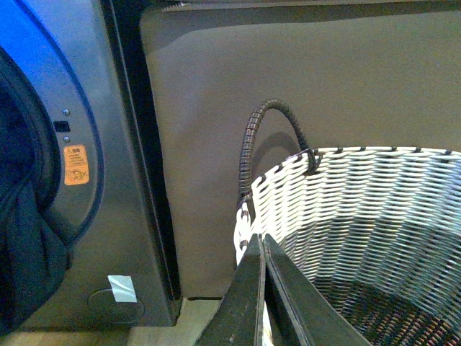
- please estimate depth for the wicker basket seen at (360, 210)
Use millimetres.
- 449 millimetres
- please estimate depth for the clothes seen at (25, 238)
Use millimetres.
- 427 millimetres
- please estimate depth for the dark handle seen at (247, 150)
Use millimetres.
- 276 millimetres
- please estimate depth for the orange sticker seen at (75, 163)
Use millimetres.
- 410 millimetres
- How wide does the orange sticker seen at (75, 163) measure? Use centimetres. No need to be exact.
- 4 centimetres
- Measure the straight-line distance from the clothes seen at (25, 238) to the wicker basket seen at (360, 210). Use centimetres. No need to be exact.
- 51 centimetres
